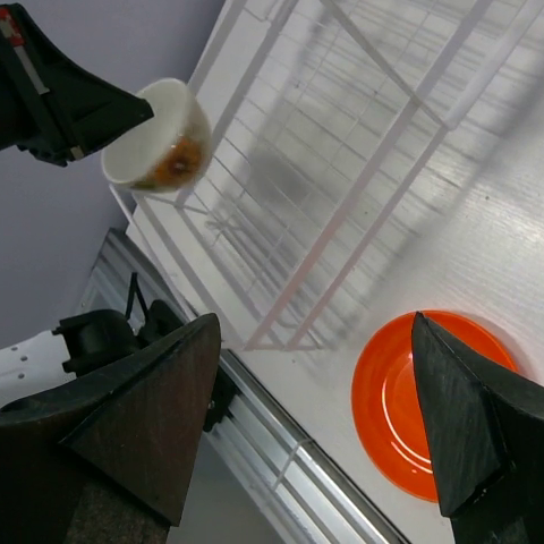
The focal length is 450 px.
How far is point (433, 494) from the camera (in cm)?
35.0
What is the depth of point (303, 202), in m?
0.499
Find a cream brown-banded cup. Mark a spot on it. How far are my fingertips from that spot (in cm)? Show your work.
Where the fingertips would meet: pixel (313, 325), depth ≈ 14.9 cm
Cream brown-banded cup: pixel (160, 155), depth ≈ 37.8 cm
Forward = object depth - fingertip depth = 37.8 - 14.9 = 22.9 cm
Right of the fingertips ≈ -13.9 cm
Down from the fingertips ≈ -11.6 cm
Total distance = √(forward² + right² + down²) = √(22.9² + (-13.9)² + (-11.6)²) = 29.2 cm
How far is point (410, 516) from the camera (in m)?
0.376
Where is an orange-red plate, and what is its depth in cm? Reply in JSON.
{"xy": [387, 414], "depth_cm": 39.3}
